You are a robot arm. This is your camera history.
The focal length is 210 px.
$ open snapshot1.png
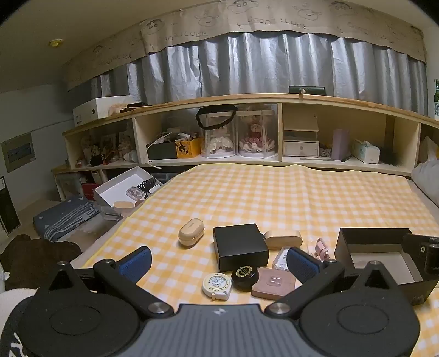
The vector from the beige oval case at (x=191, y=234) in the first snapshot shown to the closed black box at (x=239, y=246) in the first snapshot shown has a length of 0.116 meters.
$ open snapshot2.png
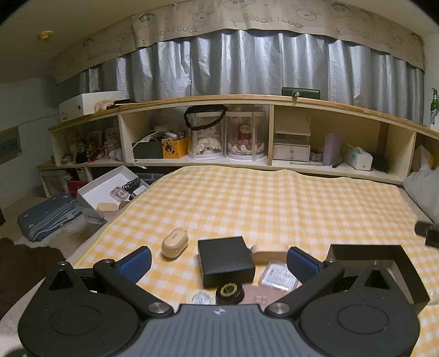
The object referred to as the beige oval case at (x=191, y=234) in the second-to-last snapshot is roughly 0.077 meters long.
